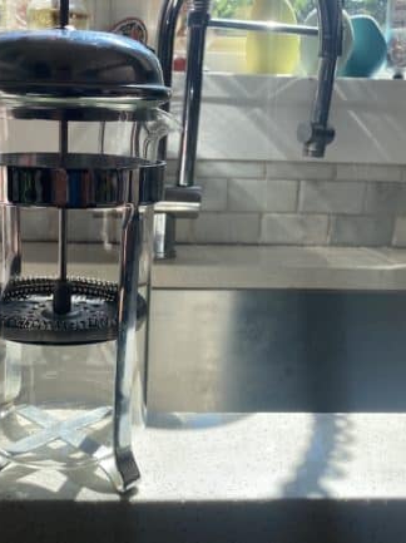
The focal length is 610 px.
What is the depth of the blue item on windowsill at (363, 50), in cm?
107.0
